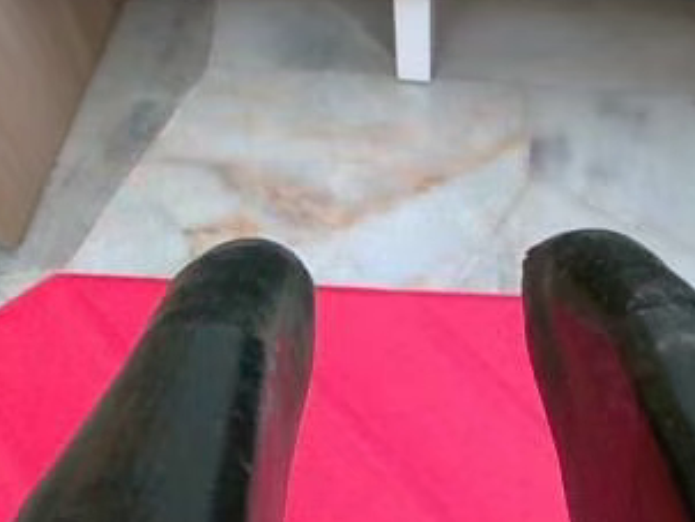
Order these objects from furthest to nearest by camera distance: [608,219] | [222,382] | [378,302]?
[608,219] → [378,302] → [222,382]

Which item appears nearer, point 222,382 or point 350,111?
point 222,382

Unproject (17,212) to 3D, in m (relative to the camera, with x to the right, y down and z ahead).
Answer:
(-0.323, -0.048, 0.917)

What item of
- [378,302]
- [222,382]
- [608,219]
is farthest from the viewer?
[608,219]

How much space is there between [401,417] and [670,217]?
25.67 inches

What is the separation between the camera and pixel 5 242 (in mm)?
915

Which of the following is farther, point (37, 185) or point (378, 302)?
point (37, 185)

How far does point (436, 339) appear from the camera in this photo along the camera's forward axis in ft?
1.129

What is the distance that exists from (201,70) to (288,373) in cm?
101.2

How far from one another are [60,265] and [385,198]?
0.326m

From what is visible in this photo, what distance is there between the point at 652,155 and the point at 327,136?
340 mm

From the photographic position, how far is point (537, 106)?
0.986 meters

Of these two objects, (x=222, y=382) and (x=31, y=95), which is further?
(x=31, y=95)

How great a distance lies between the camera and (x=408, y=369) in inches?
13.28

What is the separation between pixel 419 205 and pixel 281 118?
7.53 inches

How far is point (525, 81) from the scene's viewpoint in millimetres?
1008

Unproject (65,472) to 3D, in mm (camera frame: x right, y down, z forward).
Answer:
(-21, 16, 70)

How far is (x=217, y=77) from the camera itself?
104.7 centimetres

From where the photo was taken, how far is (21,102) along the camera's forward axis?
0.905 metres

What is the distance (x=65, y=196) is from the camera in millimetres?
964

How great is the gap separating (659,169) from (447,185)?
0.217m

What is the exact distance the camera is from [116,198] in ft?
3.142

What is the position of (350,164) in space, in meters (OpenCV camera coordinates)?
(0.003, -0.101, 0.964)
